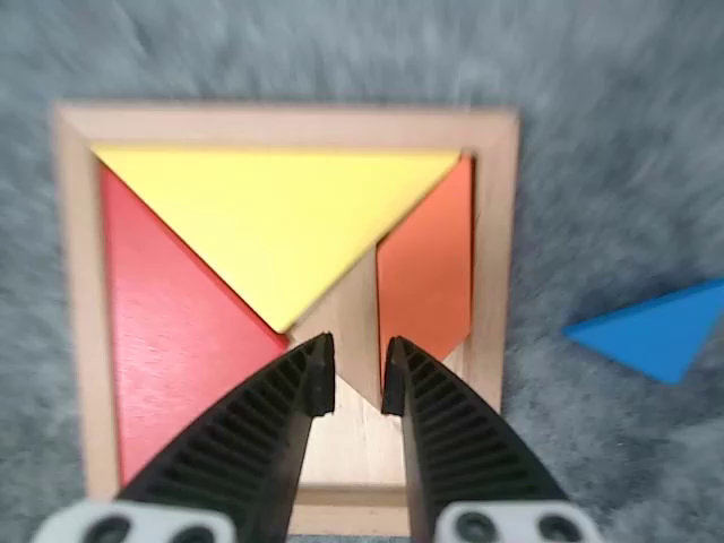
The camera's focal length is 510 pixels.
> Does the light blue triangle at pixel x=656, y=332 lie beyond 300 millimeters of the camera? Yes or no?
No
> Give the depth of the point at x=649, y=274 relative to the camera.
~149 millimeters
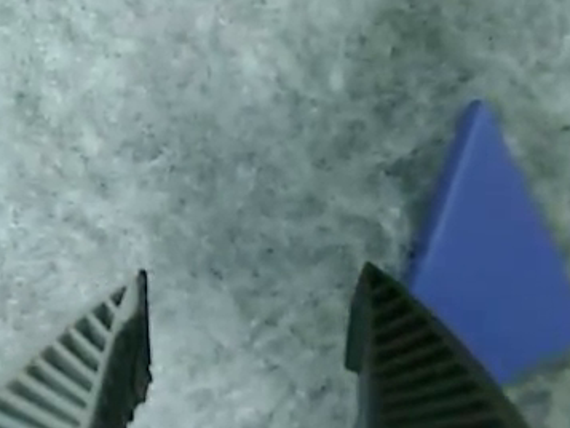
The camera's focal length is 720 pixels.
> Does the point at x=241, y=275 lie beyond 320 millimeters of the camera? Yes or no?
No
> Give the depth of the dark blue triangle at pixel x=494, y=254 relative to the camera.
~134 millimeters
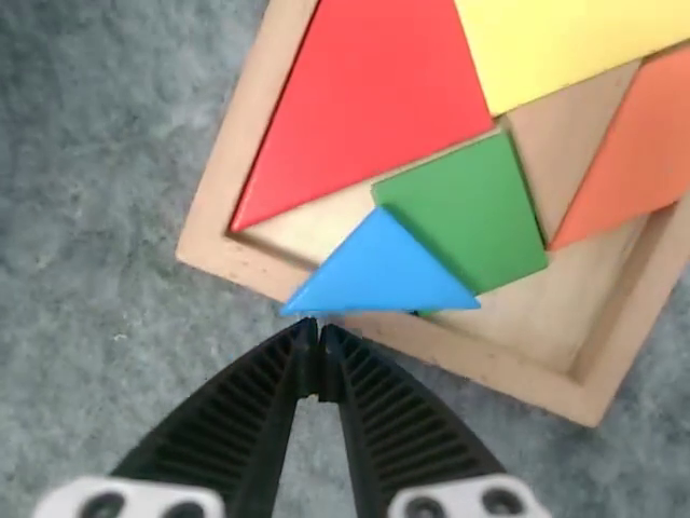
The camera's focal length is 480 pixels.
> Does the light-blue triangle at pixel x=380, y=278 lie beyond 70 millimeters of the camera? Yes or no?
Yes
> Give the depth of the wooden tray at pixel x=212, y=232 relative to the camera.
~119 millimeters
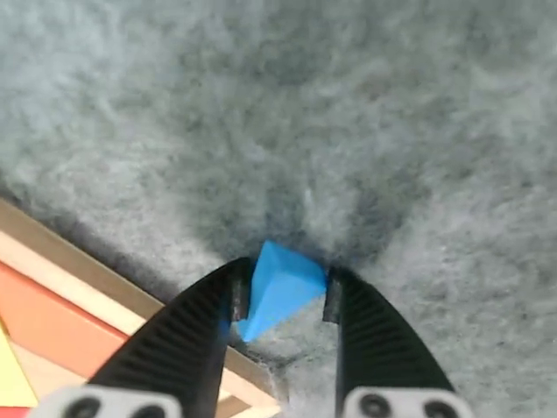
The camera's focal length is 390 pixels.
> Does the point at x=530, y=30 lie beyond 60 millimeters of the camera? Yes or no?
Yes
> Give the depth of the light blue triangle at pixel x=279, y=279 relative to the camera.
~106 millimeters
